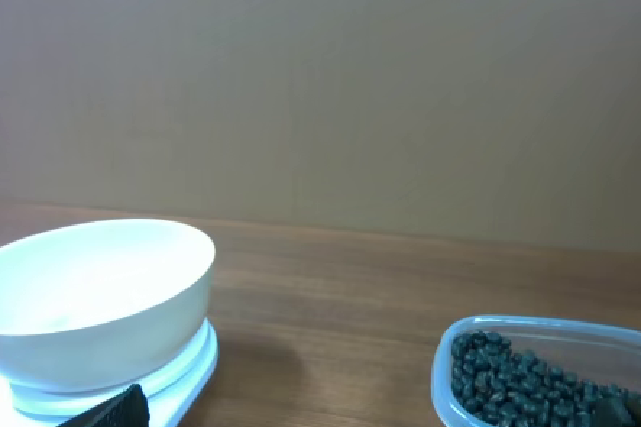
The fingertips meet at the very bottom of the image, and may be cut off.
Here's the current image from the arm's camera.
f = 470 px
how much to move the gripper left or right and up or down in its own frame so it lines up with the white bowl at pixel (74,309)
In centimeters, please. left 24.8 cm / down 13.3 cm
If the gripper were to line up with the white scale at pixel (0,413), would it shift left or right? left
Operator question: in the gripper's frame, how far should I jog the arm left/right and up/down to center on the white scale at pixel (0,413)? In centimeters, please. left 24.9 cm / down 15.7 cm
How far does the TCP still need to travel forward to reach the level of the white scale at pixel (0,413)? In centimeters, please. about 15.9 cm
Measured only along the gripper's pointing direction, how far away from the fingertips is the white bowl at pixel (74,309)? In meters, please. about 0.250 m
